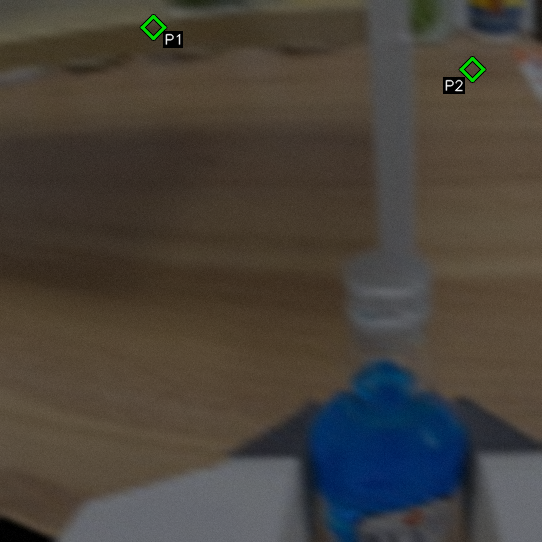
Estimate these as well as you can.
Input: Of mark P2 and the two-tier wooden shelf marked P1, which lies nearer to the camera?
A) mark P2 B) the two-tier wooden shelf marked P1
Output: B
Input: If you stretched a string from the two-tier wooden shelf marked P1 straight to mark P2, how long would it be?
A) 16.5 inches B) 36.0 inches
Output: A
